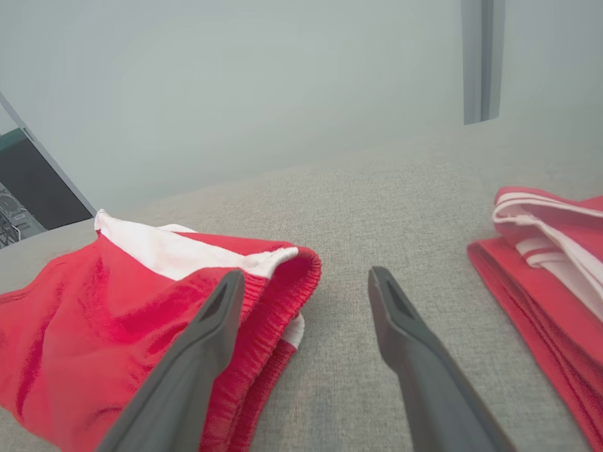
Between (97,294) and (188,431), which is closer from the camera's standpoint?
(188,431)

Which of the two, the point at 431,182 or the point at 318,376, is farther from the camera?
the point at 431,182

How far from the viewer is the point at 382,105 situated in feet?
2.031

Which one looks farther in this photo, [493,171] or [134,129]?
[134,129]

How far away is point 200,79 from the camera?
64.5cm

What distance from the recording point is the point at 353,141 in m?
0.665

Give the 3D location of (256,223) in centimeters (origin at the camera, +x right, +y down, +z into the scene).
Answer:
(-4.3, -0.3, 29.3)

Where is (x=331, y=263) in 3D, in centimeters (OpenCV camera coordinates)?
(2.0, 2.6, 21.0)

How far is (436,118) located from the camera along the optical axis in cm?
61.8

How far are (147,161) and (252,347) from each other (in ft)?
2.500

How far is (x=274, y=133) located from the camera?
2.237 feet

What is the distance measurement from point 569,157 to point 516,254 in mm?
118

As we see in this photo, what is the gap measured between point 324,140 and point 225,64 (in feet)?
0.791

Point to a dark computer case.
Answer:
(21, 182)

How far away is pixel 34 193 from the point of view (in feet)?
4.066

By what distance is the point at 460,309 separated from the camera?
0.150 m

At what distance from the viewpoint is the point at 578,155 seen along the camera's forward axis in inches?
8.31

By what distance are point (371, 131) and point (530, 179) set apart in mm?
471
